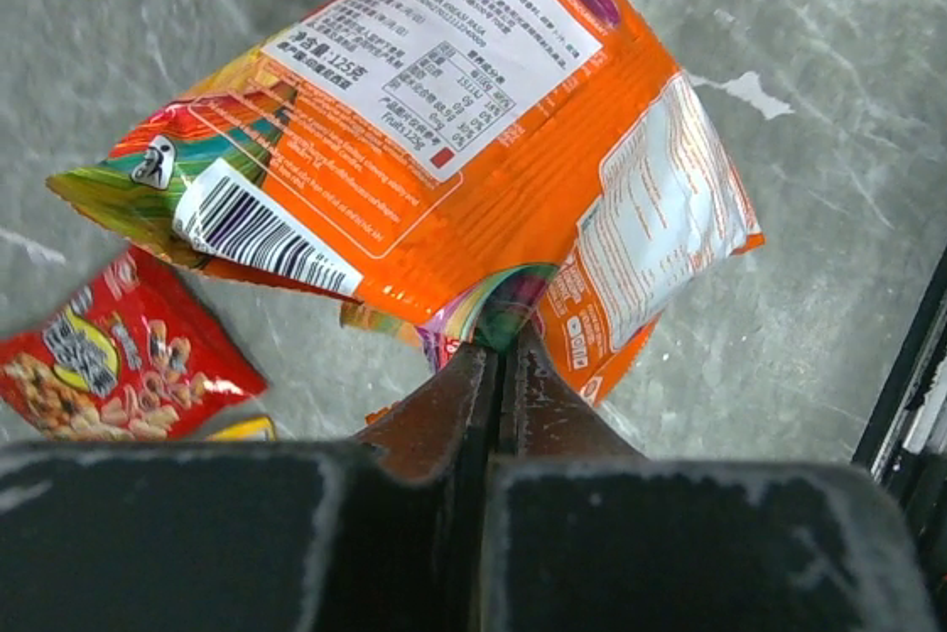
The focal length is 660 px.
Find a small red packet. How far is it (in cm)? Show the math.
Location: (132, 362)
Opposite edges: (44, 432), (207, 311)
Size in pixels = sqrt((207 - 44)**2 + (432 - 311)**2) = 203 px
Real size ~ 12.2 cm
Distance = focal length * real size / size in pixels = 660 * 12.2 / 203 = 39.7 cm
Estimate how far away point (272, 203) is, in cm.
11.9
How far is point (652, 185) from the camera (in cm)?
16.4
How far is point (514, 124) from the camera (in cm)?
13.7
